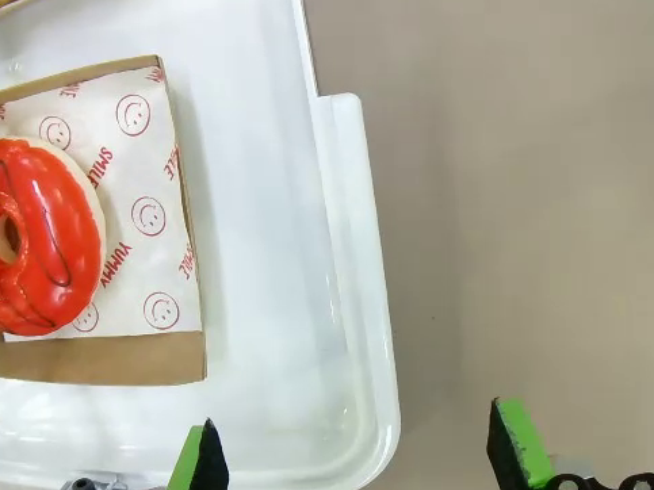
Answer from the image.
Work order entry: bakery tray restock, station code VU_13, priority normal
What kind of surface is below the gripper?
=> a white tray on a beige surface
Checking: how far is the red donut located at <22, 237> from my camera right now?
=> 179 mm
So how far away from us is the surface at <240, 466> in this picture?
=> 225 mm
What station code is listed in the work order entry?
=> VU_13
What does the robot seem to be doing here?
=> It seems to be moving its open gripper over a tray to handle food.
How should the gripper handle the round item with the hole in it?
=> grip it gently by the sides
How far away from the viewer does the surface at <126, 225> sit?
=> 208 mm
